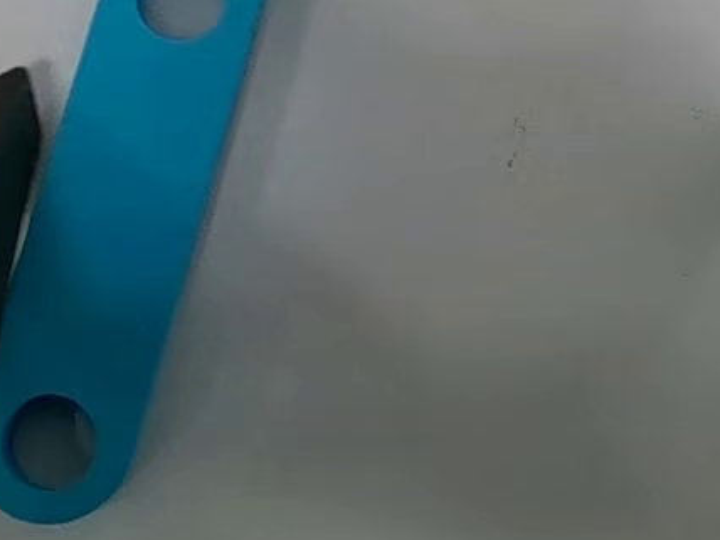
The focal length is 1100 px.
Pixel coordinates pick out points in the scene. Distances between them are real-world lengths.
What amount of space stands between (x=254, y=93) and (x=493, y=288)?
0.036 metres

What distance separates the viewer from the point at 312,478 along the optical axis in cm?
12.6

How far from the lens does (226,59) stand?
0.121 m

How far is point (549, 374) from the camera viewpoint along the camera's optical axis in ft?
0.422

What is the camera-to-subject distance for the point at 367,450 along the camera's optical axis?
12.7 centimetres

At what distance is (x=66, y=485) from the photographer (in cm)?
12.0

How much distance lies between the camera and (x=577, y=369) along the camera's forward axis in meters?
0.129

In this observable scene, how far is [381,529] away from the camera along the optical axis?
12.6 cm

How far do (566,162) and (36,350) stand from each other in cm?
6.4

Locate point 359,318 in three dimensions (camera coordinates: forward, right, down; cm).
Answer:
(12.8, 0.0, 0.5)

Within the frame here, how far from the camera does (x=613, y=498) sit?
0.128 m

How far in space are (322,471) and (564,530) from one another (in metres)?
0.028

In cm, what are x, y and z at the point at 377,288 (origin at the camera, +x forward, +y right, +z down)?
(12.8, 0.2, 0.2)

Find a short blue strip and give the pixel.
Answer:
(182,95)

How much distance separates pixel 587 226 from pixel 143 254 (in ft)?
0.169
